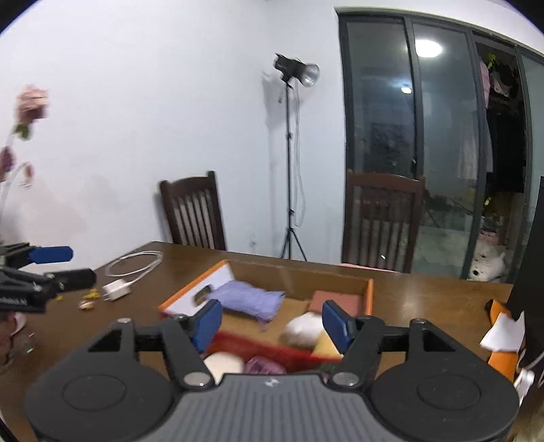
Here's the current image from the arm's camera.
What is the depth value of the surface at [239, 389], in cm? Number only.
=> 5.2
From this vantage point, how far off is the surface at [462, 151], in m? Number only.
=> 1.437
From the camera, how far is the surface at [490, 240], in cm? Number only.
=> 220.9
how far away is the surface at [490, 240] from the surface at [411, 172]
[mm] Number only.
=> 1706
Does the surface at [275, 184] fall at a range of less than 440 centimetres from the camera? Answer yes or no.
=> yes
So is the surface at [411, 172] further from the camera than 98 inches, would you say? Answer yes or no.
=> no
